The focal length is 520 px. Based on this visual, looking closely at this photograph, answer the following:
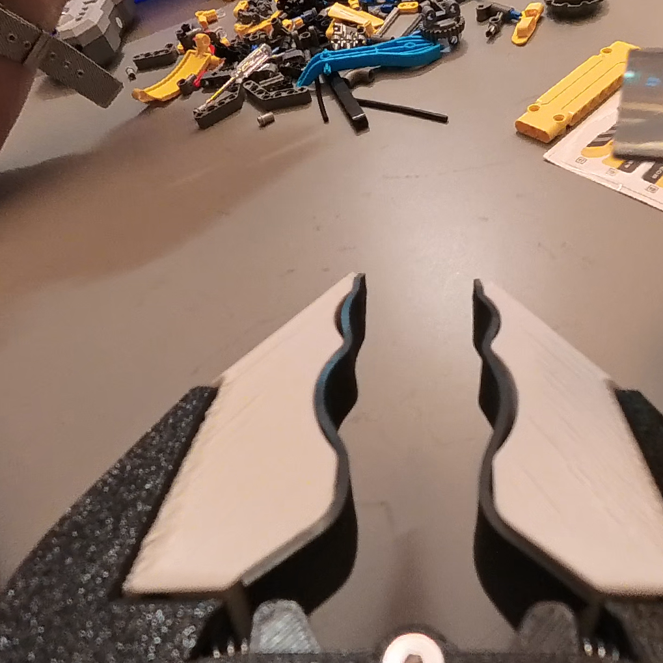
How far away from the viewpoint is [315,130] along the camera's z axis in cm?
32.3

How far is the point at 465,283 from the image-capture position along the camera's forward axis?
22.2cm

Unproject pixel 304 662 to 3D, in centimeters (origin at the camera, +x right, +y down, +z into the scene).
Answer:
(-0.2, 3.3, 5.3)

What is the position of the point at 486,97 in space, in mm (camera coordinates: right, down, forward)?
(95, -137, 294)

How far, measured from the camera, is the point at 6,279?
1.057ft

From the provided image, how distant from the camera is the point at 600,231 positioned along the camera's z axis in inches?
8.43

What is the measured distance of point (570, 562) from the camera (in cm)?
6.1

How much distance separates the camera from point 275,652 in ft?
0.191

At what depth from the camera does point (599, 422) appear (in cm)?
8.0

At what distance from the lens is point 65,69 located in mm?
360

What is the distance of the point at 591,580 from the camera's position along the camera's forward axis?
0.192ft
